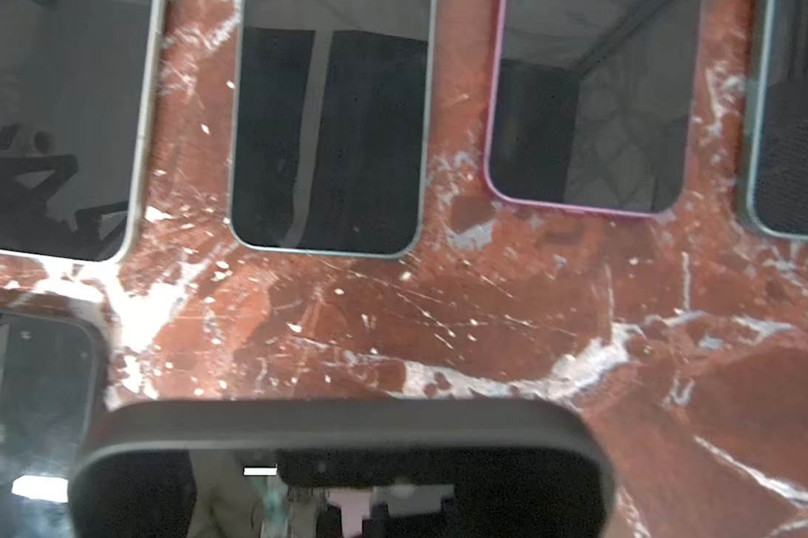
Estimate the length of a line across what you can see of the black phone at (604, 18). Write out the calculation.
Physical span ≈ 7.0 cm
Edge pixels: (500, 8), (698, 28)
Span in pixels = √((698 − 500)² + (28 − 8)²) = 199 px
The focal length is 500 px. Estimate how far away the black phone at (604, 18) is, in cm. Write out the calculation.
Depth = focal length × physical span / span in pixels = 500 × 7.0 / 199 = 17.6 cm
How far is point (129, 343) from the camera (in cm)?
19.1
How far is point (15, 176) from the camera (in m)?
0.188
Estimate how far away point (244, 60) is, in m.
0.185
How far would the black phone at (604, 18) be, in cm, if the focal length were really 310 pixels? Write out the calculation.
Depth = focal length × physical span / span in pixels = 310 × 7.0 / 199 = 10.9 cm
